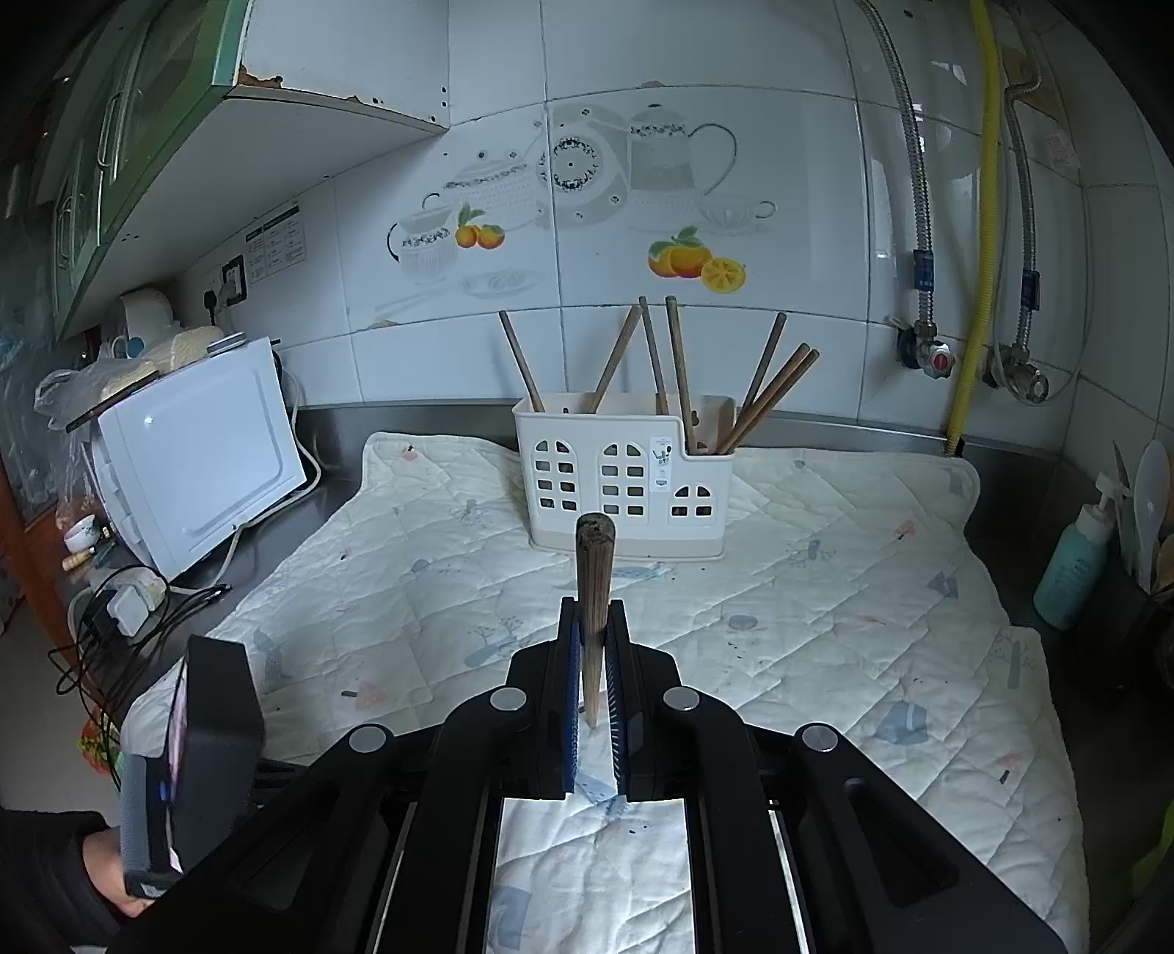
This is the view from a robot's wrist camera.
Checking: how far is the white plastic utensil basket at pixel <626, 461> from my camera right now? Its depth is about 38.0cm.
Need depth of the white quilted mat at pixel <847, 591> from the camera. Maybe 35.2cm.
